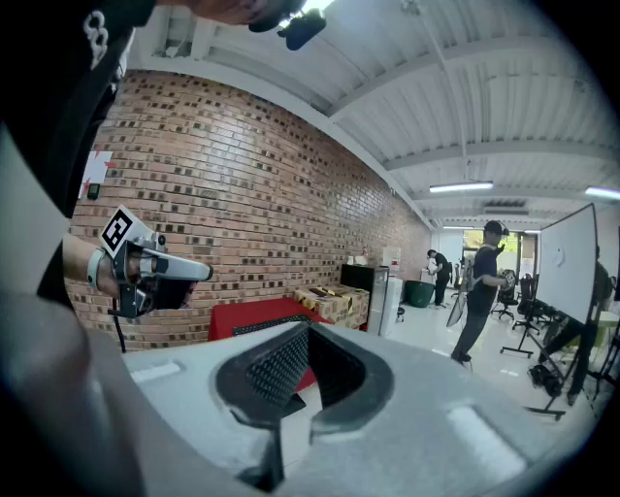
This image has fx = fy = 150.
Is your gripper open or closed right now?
Open

From the camera's point of view, is pixel (442, 234) more than 7 m away? Answer yes or no.
no

What's the range from the camera to the red table at (253, 314)?
0.85 m from the camera.

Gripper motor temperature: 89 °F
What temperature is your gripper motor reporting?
My gripper motor is reporting 89 °F.

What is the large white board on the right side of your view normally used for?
Writing and drawing on

Check: pixel (322, 283) nearer than 0.79 m to camera? Answer yes or no.
no

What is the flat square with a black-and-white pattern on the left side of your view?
It is a fiducial marker, used for visual tracking.

